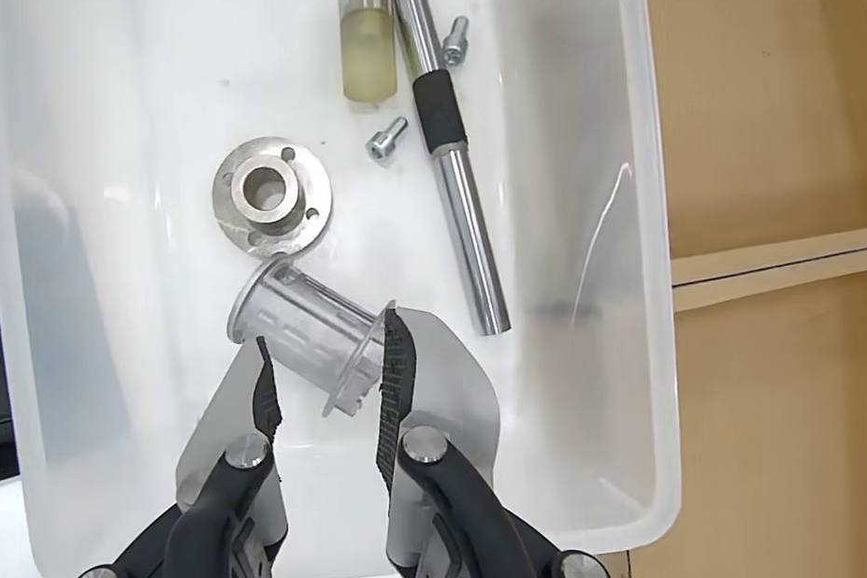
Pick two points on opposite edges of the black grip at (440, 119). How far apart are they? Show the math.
Real size: about 3.5 cm
Edge pixels: (428, 73), (447, 145)
Size in pixels = sqrt((447 - 428)^2 + (145 - 73)^2) = 74 px
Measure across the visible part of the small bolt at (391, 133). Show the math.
Real size: about 2.6 cm
Edge pixels: (371, 157), (405, 118)
Size in pixels = sqrt((405 - 371)^2 + (157 - 118)^2) = 52 px
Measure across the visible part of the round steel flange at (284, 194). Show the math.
Real size: about 5.7 cm
Edge pixels: (213, 206), (330, 187)
Size in pixels = sqrt((330 - 213)^2 + (206 - 187)^2) = 119 px
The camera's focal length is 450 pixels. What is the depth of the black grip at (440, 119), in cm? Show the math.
Distance from the camera = focal length * real size / size in pixels = 450 * 3.5 / 74 = 21.3 cm
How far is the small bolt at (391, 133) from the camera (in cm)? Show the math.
Distance from the camera = focal length * real size / size in pixels = 450 * 2.6 / 52 = 22.5 cm
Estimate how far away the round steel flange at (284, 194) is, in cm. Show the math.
Distance from the camera = focal length * real size / size in pixels = 450 * 5.7 / 119 = 21.6 cm
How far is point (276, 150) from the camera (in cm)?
22.4
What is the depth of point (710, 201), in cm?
23.5
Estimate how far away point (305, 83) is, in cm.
22.8
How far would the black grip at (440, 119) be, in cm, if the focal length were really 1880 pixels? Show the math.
Distance from the camera = focal length * real size / size in pixels = 1880 * 3.5 / 74 = 88.9 cm
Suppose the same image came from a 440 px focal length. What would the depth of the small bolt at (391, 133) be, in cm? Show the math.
Distance from the camera = focal length * real size / size in pixels = 440 * 2.6 / 52 = 22.0 cm
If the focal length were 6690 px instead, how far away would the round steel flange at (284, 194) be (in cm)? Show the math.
Distance from the camera = focal length * real size / size in pixels = 6690 * 5.7 / 119 = 320.4 cm
